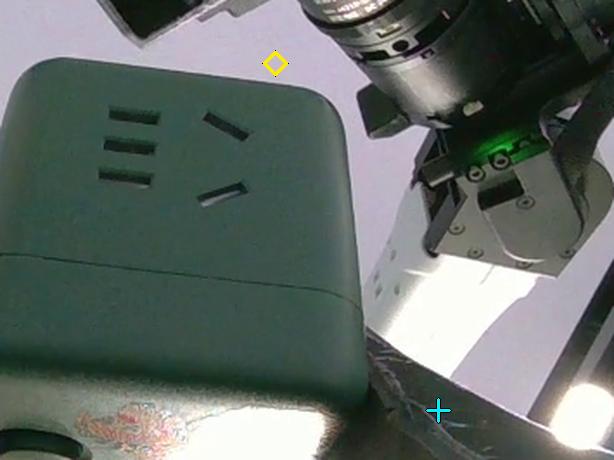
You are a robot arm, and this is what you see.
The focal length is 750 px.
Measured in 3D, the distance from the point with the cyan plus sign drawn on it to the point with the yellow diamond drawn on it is 31.0 in.
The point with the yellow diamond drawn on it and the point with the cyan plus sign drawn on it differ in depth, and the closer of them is the point with the cyan plus sign drawn on it.
